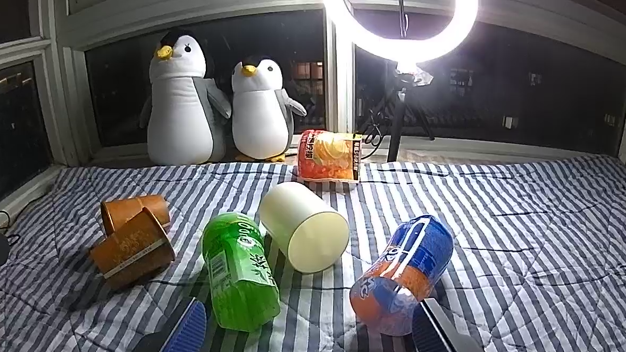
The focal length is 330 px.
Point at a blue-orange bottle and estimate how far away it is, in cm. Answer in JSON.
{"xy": [405, 274], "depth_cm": 26.0}
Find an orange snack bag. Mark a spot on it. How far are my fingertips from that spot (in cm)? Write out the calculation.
Where the fingertips would meet: pixel (310, 304), depth: about 12.9 cm
Orange snack bag: pixel (327, 156), depth: about 50.5 cm
Forward = object depth - fingertip depth = 50.5 - 12.9 = 37.6 cm
Right of the fingertips: about 3.1 cm
Down from the fingertips: about -12.6 cm
Total distance = sqrt(forward^2 + right^2 + down^2) = sqrt(37.6^2 + 3.1^2 + (-12.6)^2) = 39.8 cm
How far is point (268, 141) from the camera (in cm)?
65.0
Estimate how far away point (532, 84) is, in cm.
62.5
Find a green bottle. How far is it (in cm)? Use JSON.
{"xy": [245, 293], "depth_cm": 26.7}
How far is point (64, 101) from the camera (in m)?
0.678
